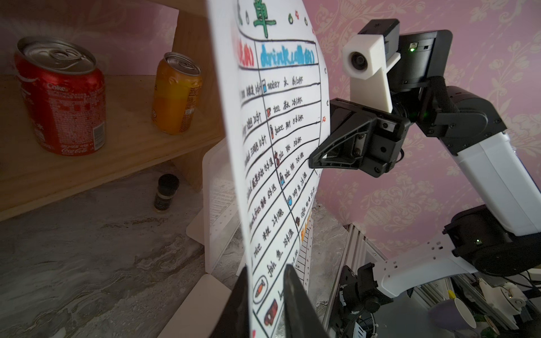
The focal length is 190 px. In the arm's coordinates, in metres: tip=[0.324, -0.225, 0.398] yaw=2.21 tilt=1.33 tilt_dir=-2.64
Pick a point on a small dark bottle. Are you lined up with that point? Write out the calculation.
Small dark bottle: pixel (164, 193)
Going straight down, the gripper lands at: (267, 274)
Error right in the picture ≈ -0.091 m
Error up in the picture ≈ 0.231 m
Picture right, in the arm's axes = (cos(yaw), sin(yaw)) = (cos(2.21), sin(2.21)) = (-0.597, 0.803)
Picture up, in the arm's axes = (-sin(yaw), cos(yaw)) = (-0.803, -0.597)
Move = error right · picture right + error up · picture up = -0.091 · (-0.597, 0.803) + 0.231 · (-0.803, -0.597) = (-0.131, -0.211) m
Target = tip + move = (0.324, -0.225) + (-0.131, -0.211) = (0.193, -0.436) m
Distance to move = √((-0.131)² + (-0.211)²) = 0.248 m
Lined up (within 0.02 m)? 0.248 ≥ 0.02, so no
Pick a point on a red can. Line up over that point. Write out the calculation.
Red can: pixel (61, 96)
Going straight down, the gripper lands at: (267, 274)
Error right in the picture ≈ -0.188 m
Error up in the picture ≈ 0.143 m
Picture right, in the arm's axes = (cos(yaw), sin(yaw)) = (cos(2.21), sin(2.21)) = (-0.597, 0.803)
Picture up, in the arm's axes = (-sin(yaw), cos(yaw)) = (-0.803, -0.597)
Move = error right · picture right + error up · picture up = -0.188 · (-0.597, 0.803) + 0.143 · (-0.803, -0.597) = (-0.003, -0.236) m
Target = tip + move = (0.324, -0.225) + (-0.003, -0.236) = (0.321, -0.461) m
Distance to move = √((-0.003)² + (-0.236)²) = 0.236 m
Already lined up (within 0.02 m)? 0.236 ≥ 0.02, so no
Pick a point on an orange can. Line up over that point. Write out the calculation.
Orange can: pixel (175, 93)
Going straight down, the gripper lands at: (267, 274)
Error right in the picture ≈ -0.115 m
Error up in the picture ≈ 0.246 m
Picture right, in the arm's axes = (cos(yaw), sin(yaw)) = (cos(2.21), sin(2.21)) = (-0.597, 0.803)
Picture up, in the arm's axes = (-sin(yaw), cos(yaw)) = (-0.803, -0.597)
Move = error right · picture right + error up · picture up = -0.115 · (-0.597, 0.803) + 0.246 · (-0.803, -0.597) = (-0.129, -0.239) m
Target = tip + move = (0.324, -0.225) + (-0.129, -0.239) = (0.195, -0.464) m
Distance to move = √((-0.129)² + (-0.239)²) = 0.272 m
Already lined up (within 0.02 m)? 0.272 ≥ 0.02, so no
